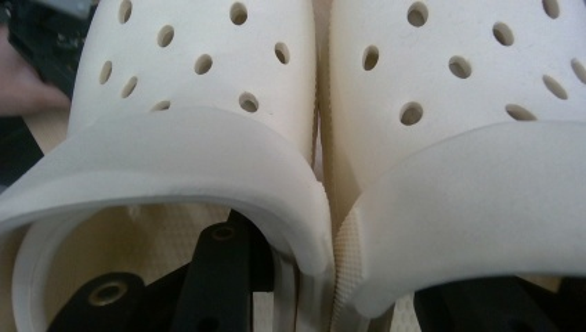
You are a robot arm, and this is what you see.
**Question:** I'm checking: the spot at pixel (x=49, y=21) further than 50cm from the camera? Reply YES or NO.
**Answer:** NO.

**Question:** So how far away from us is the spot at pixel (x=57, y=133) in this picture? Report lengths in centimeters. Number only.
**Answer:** 33.6

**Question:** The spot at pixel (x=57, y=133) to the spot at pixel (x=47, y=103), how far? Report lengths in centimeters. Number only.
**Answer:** 3.8

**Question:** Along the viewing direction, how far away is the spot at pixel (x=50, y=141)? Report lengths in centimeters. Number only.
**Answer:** 33.4

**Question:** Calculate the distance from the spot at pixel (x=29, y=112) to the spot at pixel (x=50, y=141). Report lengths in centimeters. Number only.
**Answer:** 3.6

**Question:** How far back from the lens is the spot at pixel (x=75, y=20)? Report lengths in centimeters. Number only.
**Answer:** 27.0

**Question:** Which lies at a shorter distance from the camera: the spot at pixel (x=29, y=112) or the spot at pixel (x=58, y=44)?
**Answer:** spot at pixel (x=58, y=44)

